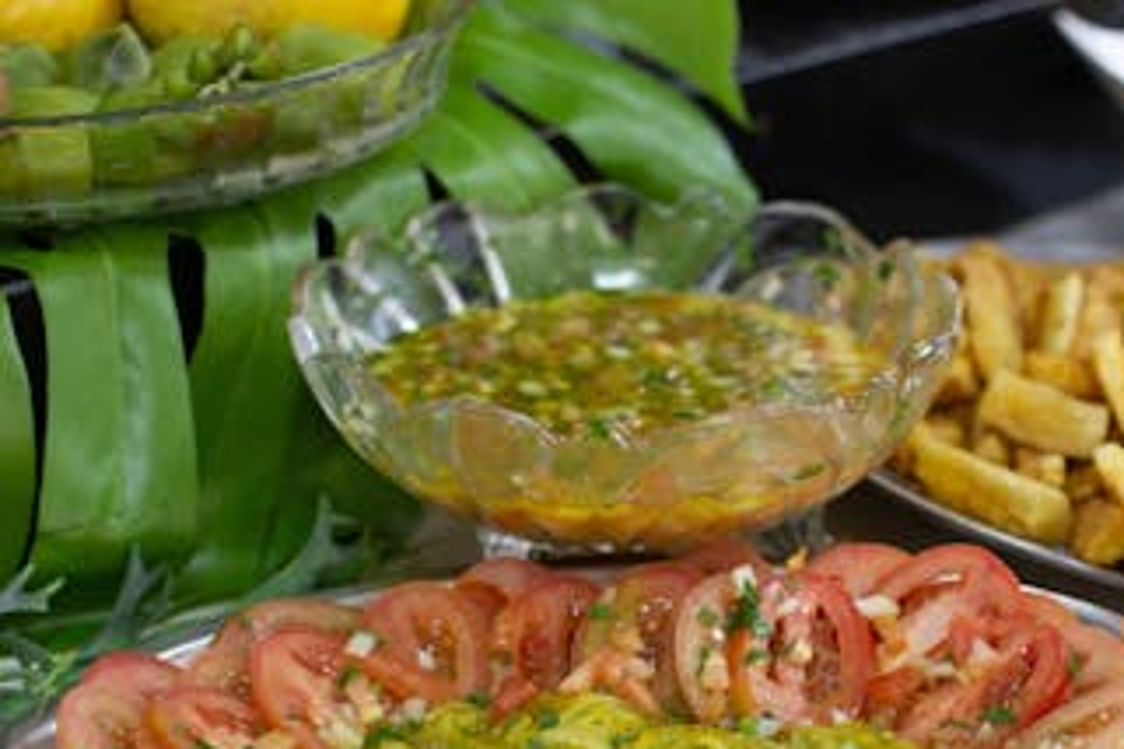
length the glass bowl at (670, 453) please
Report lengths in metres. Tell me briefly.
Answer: around 0.23 meters
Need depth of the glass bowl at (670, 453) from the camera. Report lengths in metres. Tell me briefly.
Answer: Maybe 1.28 meters.
